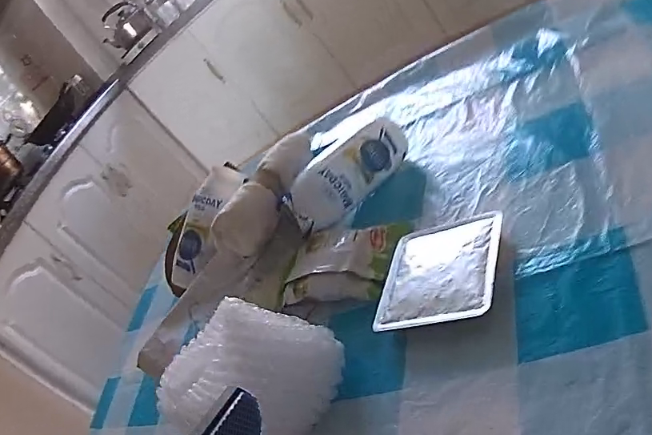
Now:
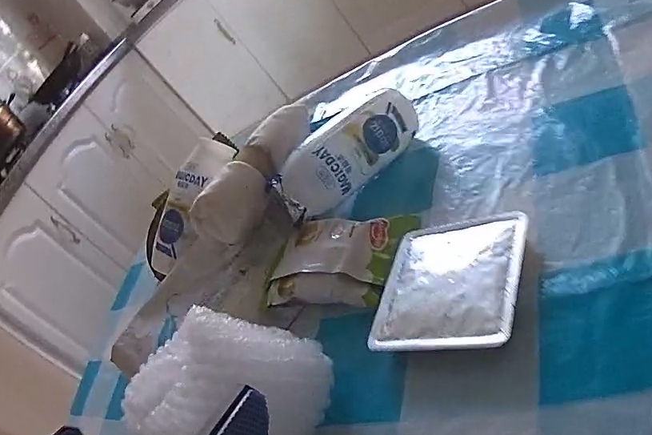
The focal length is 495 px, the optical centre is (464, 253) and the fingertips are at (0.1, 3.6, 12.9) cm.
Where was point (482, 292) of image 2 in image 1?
[467, 276]
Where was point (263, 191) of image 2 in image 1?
[274, 209]
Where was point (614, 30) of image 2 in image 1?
[575, 53]
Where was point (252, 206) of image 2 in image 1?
[264, 222]
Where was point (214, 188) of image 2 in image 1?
[231, 207]
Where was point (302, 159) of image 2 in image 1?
[309, 179]
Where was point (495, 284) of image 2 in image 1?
[477, 269]
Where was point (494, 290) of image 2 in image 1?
[477, 274]
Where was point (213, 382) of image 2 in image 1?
[245, 358]
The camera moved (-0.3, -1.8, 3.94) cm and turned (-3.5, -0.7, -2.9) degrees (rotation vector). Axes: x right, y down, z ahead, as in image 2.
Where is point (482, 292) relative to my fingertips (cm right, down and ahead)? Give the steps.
In image 1: (467, 276)
Lens distortion: small
With the camera's turn undone = (467, 276) rotated by (3.5, 0.7, 2.9) degrees = (473, 246)
Disparity in y = 246 − 292 = -46 px
Pixels from centre = 246 − 253 = -7 px
Depth = (focal length × move down − pixels from centre × move ahead) ÷ disparity = (495 × (-1.8) − (-7) × 3.94) ÷ (-46) = (-891 − (-27.58)) ÷ (-46) = -863.42 ÷ (-46) = 18.8 cm
Right of the camera = (x − centre x) × depth ÷ focal length = (482 − 464) × 18.8 ÷ 495 = 0.7 cm
Down from the camera = (y − centre y) × depth ÷ focal length = (292 − 253) × 18.8 ÷ 495 = 1.5 cm
From the fingertips = (right, down, depth) − fingertips = (0.7, 1.5, 18.8) − (0.1, 3.6, 12.9) = (0.6, -2.1, 5.9) cm
Would the fingertips close on that exact spot? no
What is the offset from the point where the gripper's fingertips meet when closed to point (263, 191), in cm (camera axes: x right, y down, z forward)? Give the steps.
In image 1: (274, 209)
Lens distortion: large, but it has little effect on this depth
With the camera's turn undone = (274, 209) rotated by (3.5, 0.7, 2.9) degrees = (283, 169)
Disparity in y = 169 − 191 = -22 px
Pixels from centre = 169 − 253 = -84 px
Depth = (focal length × move down − pixels from centre × move ahead) ÷ disparity = (495 × (-1.8) − (-84) × 3.94) ÷ (-22) = (-891 − (-330.96)) ÷ (-22) = -560.04 ÷ (-22) = 25.5 cm
Right of the camera ≈ -11.1 cm
Down from the camera ≈ -3.4 cm
From the fingertips = (right, down, depth) − fingertips = (-11.1, -3.4, 25.5) − (0.1, 3.6, 12.9) = (-11.2, -7.0, 12.6) cm
Would the fingertips close on that exact spot? no
